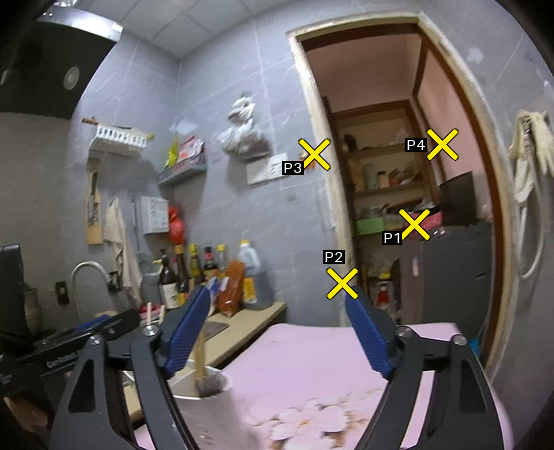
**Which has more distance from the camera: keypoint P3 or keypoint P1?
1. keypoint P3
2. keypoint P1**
2

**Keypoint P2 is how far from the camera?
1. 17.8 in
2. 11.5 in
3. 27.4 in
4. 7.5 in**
3

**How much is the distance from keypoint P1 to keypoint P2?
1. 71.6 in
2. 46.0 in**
2

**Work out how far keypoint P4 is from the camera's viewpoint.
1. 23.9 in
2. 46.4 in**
2

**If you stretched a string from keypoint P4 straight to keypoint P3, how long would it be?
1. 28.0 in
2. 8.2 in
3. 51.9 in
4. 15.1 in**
3

